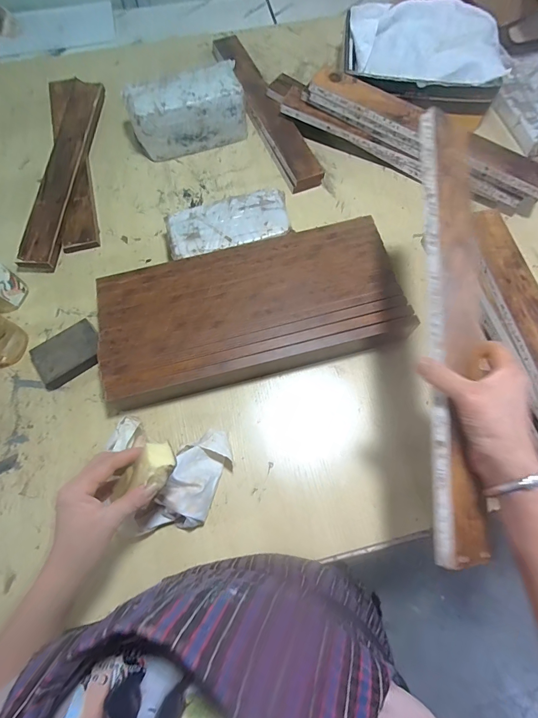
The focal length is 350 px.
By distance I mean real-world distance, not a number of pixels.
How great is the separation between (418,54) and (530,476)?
33.38 inches

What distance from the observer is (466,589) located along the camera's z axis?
1234 millimetres

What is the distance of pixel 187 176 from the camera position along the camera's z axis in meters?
0.701

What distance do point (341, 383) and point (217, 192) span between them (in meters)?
0.450

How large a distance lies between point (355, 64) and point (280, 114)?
187 mm

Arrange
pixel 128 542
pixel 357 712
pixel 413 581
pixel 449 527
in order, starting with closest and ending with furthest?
pixel 357 712 < pixel 449 527 < pixel 128 542 < pixel 413 581

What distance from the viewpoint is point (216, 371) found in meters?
0.495

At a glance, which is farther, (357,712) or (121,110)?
(121,110)

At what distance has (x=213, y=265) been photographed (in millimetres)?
552

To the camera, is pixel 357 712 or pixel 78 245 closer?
pixel 357 712

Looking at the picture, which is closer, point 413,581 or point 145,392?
point 145,392

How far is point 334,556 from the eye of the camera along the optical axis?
46.6 cm

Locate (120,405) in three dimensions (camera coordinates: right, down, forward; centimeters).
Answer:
(-21.2, 6.6, 49.3)

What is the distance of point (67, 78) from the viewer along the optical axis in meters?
0.762

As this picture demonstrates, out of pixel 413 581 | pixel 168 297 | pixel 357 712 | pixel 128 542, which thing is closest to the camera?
pixel 357 712

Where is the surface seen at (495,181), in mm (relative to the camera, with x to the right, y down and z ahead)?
(412, -324, 630)

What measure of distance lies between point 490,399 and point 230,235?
0.448m

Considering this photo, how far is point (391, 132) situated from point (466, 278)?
17.73 inches

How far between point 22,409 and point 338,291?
51.9cm

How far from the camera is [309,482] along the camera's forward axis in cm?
49.4

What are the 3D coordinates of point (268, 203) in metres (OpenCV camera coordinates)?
(0.000, -0.268, 0.597)

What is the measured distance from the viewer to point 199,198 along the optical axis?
2.229 feet

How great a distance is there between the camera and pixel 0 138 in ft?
2.306
